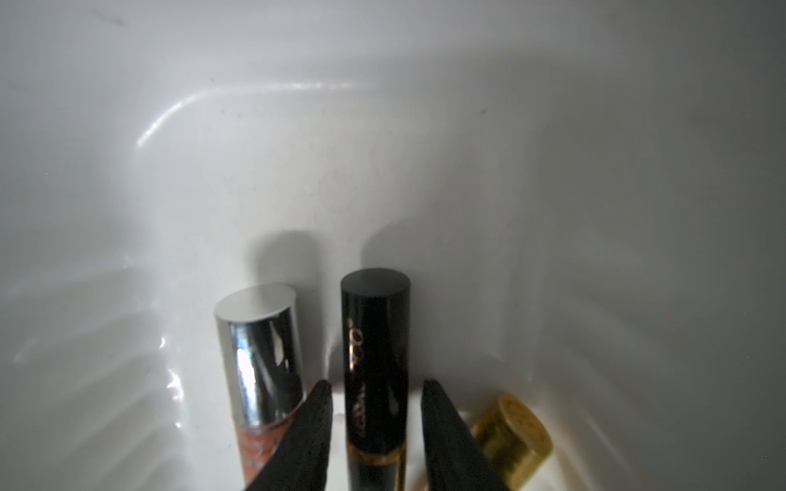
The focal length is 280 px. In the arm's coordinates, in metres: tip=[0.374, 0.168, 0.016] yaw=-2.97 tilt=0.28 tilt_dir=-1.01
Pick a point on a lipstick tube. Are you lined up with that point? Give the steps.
Lipstick tube: at (375, 290)
Going straight down, the gripper lands at: (382, 397)
Error right in the picture ≈ -0.001 m
Error up in the picture ≈ 0.042 m
Picture right, in the arm's axes = (cos(yaw), sin(yaw)) = (cos(-2.97), sin(-2.97)) = (-0.985, -0.171)
Picture up, in the arm's axes = (-sin(yaw), cos(yaw)) = (0.171, -0.985)
Move = error right × picture right + error up × picture up = -0.001 × (-0.985, -0.171) + 0.042 × (0.171, -0.985) = (0.008, -0.041) m
Goal = tip + move = (0.374, 0.168) + (0.008, -0.041) = (0.382, 0.127) m
Distance to move = √(0.008² + (-0.041)²) = 0.042 m
Lined up (within 0.02 m)? 0.042 ≥ 0.02, so no
